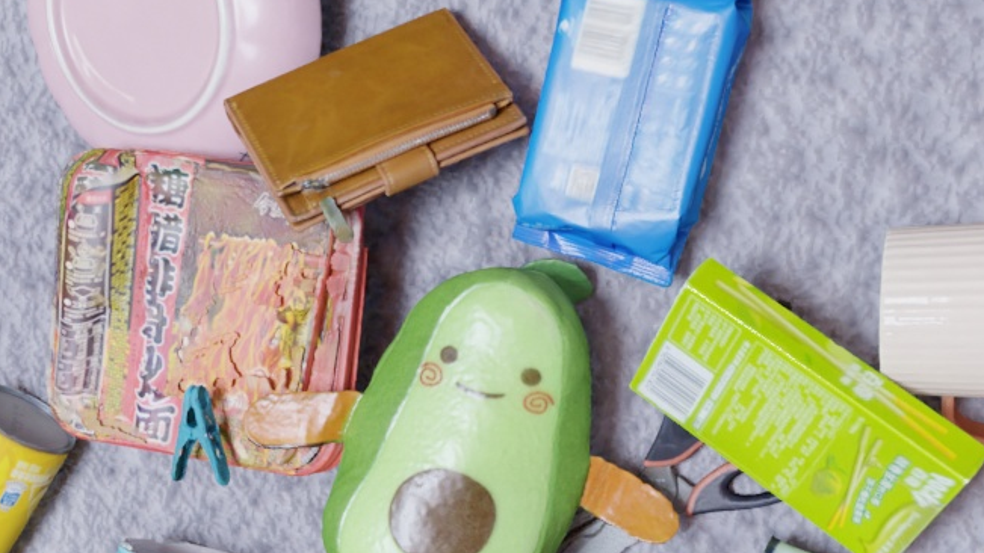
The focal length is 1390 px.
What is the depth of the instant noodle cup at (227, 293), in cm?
76.9
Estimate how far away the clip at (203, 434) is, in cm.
73.4
